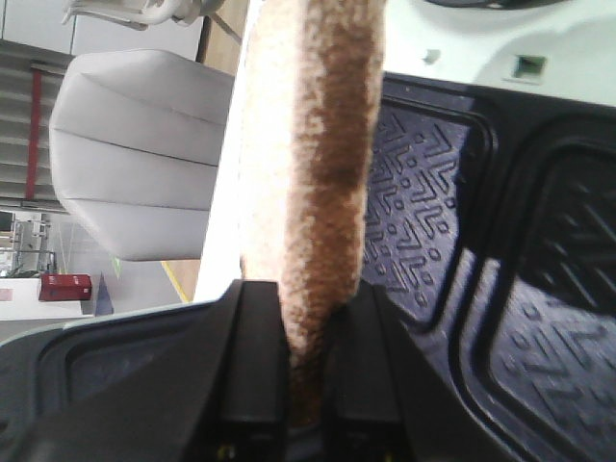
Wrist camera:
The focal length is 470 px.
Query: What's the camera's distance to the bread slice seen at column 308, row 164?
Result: 87 mm.
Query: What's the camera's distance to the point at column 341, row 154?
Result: 87 mm.
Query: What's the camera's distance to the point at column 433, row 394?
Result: 78 mm.
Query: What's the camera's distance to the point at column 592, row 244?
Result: 176 mm.
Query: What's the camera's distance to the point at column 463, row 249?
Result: 221 mm.
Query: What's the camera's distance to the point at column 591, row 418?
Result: 169 mm.
